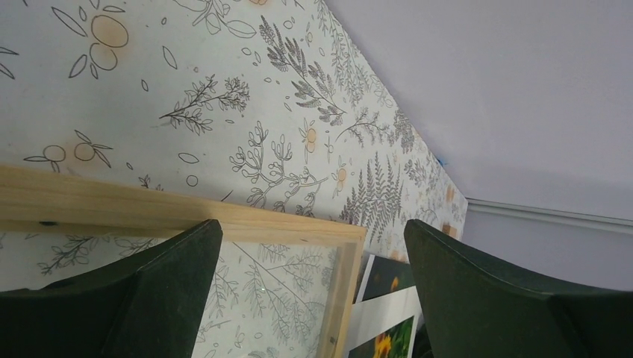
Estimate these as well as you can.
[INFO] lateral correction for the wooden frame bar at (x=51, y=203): left
